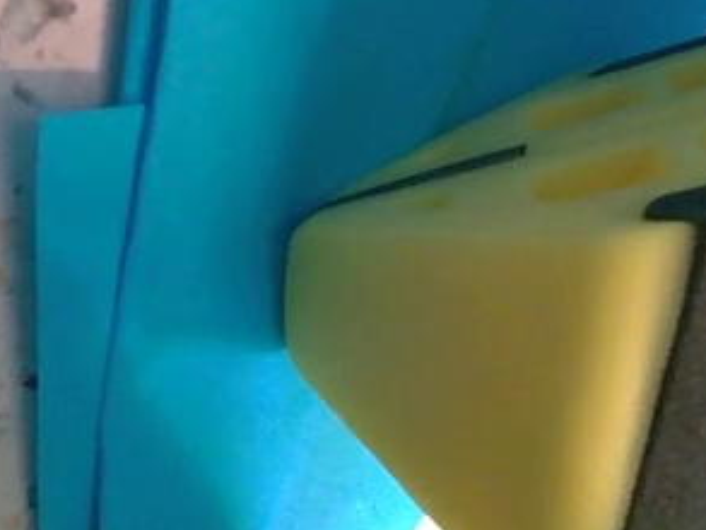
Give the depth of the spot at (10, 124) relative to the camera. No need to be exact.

3 in

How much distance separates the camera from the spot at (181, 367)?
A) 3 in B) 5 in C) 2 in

A)

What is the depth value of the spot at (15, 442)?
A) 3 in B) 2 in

A)

